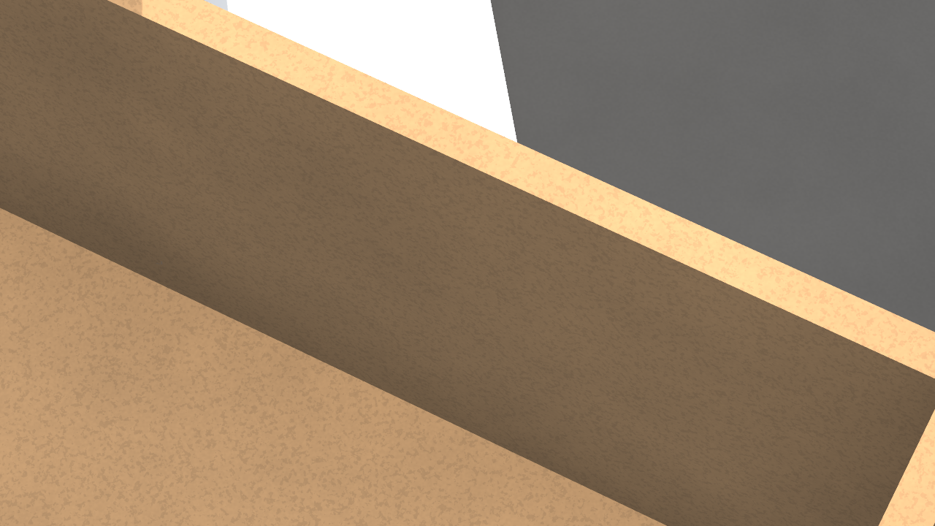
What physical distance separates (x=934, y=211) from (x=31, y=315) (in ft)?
0.670

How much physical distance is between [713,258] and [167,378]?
0.530 feet

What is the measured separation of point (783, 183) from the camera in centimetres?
67.8

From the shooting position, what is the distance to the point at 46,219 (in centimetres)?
65.9

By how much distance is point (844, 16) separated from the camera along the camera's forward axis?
0.698 m

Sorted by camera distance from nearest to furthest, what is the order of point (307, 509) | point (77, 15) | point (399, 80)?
1. point (77, 15)
2. point (307, 509)
3. point (399, 80)

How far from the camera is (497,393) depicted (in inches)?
24.39

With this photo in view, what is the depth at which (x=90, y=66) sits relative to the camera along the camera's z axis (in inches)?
22.93

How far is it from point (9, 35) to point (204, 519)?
115 mm

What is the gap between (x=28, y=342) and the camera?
65.2 centimetres

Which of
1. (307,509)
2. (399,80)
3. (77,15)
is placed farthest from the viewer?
(399,80)

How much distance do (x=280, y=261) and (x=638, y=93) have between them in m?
0.113

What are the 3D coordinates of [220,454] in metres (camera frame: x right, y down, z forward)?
(-0.053, 0.041, 0.640)

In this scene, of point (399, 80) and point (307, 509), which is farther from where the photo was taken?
point (399, 80)

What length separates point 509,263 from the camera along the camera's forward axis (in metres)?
0.566

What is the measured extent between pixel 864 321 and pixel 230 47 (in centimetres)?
12.7

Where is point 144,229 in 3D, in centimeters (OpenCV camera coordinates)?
(-6.9, -0.7, 63.7)

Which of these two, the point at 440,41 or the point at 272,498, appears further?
the point at 440,41

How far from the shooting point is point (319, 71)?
21.60 inches

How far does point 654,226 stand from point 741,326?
2.5 centimetres

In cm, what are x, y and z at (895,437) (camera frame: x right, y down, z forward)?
(7.9, 3.2, 54.9)

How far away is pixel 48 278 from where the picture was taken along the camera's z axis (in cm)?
65.9

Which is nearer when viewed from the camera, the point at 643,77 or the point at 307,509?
the point at 307,509
